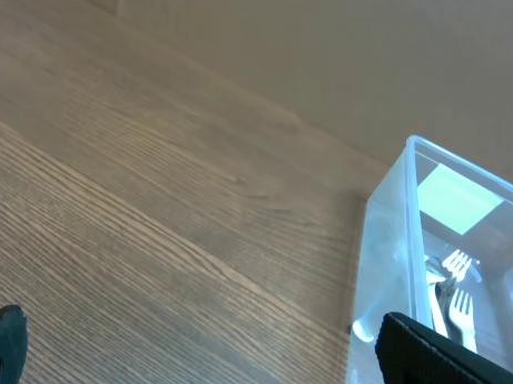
Q: How far left/right must the TCP travel to sit in line with the white plastic fork at x=462, y=301 in inches?
A: right 10.9 in
Q: How far does the camera sit from the white plastic fork at x=462, y=301 in inches?
A: 15.1 in
